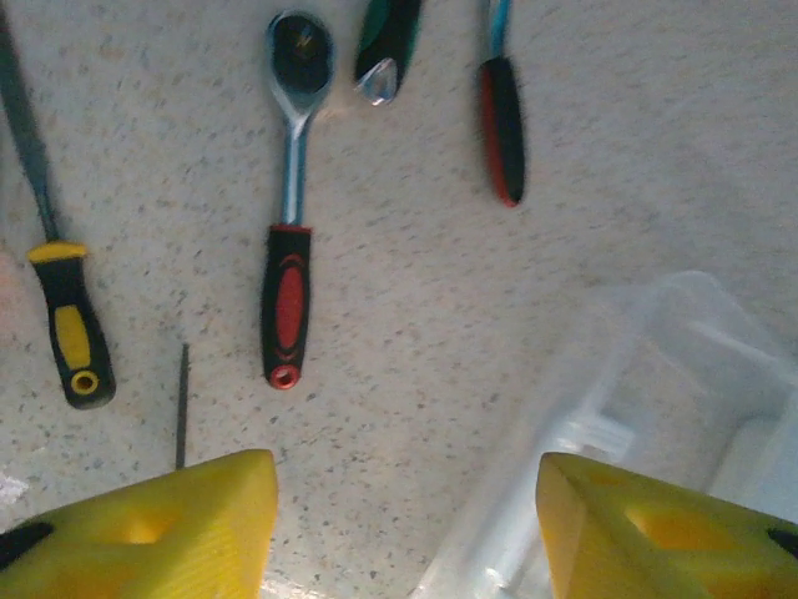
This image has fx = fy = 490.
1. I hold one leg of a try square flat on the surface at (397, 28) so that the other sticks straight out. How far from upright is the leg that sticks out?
8°
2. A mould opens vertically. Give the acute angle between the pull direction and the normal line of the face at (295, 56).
1°
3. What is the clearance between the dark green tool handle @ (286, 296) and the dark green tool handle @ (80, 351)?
0.053 m
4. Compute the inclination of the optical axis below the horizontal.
68°
